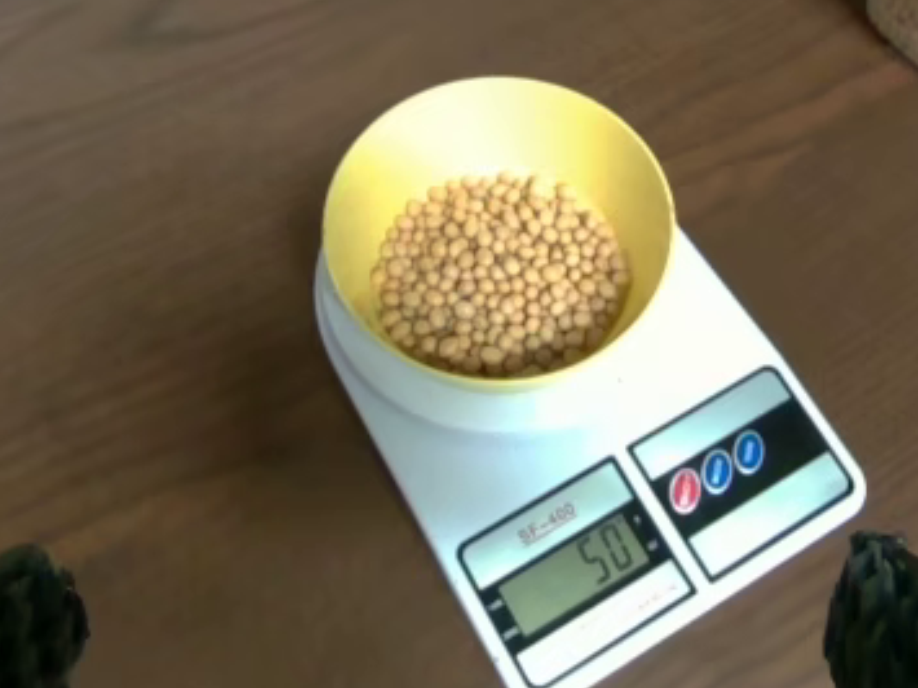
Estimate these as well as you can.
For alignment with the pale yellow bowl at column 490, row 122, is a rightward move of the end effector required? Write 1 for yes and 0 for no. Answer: 1
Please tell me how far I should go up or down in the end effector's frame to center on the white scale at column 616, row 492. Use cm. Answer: It's 12.6 centimetres down in the gripper's frame.
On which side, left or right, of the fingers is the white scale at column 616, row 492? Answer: Right, as far as I can tell.
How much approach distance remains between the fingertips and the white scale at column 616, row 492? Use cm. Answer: That'd be 17.5 centimetres.
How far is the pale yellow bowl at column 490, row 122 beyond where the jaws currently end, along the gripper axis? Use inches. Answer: Looks like 9.8 inches.
